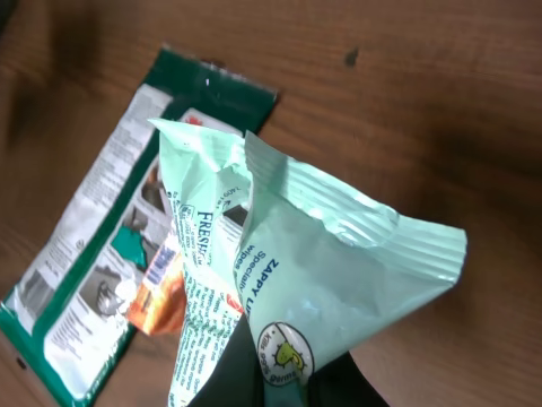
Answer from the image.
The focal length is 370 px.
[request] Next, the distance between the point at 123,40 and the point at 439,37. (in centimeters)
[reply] I'd say 31.3 cm.
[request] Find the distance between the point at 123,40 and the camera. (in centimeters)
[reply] Its depth is about 39.1 cm.
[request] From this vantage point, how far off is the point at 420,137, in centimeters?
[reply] I'd say 24.7 cm.
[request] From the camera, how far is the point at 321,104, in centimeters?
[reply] It's 28.2 cm away.
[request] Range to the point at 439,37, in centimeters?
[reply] Somewhere near 26.0 cm.
